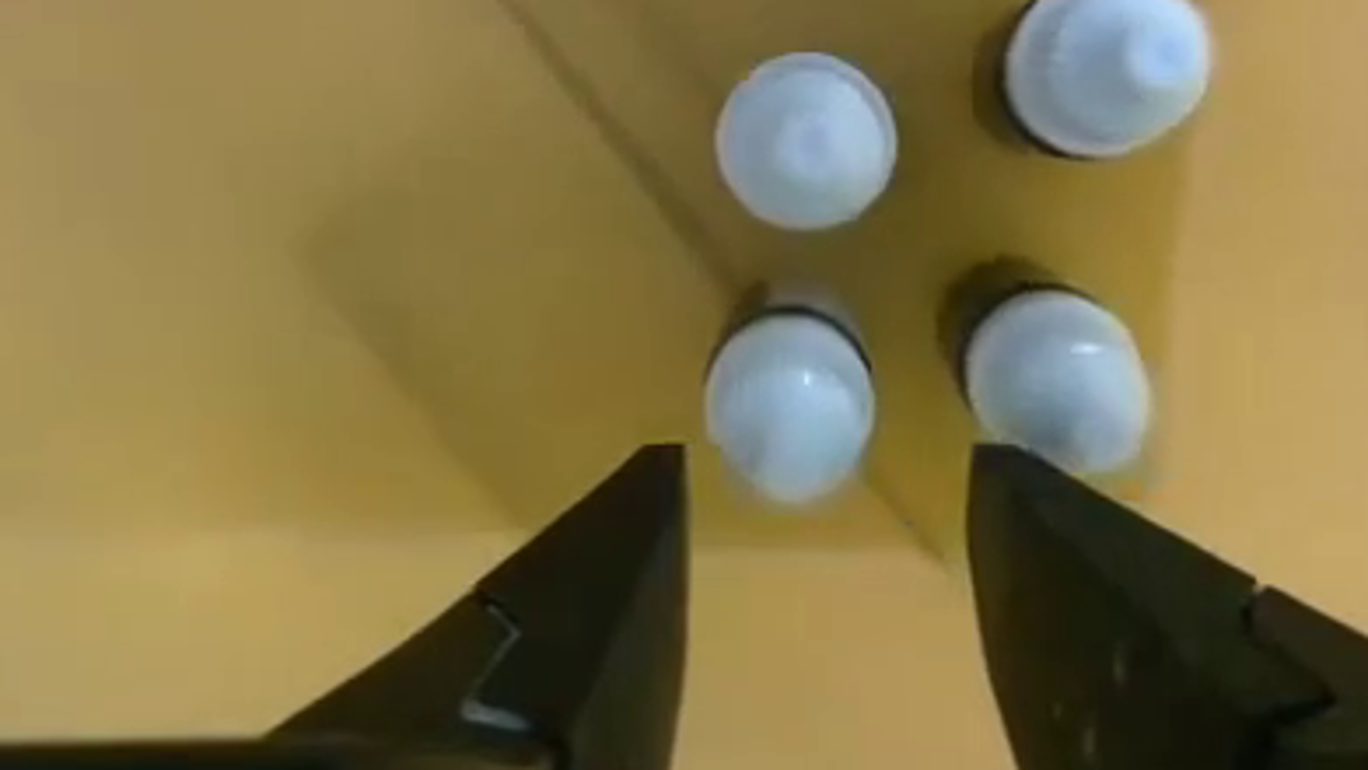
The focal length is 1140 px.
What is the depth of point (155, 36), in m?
0.149
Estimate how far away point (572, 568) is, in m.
0.078
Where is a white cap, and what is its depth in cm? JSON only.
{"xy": [1110, 54], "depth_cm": 10.0}
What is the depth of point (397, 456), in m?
0.157
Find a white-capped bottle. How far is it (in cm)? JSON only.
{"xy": [792, 372], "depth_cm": 11.3}
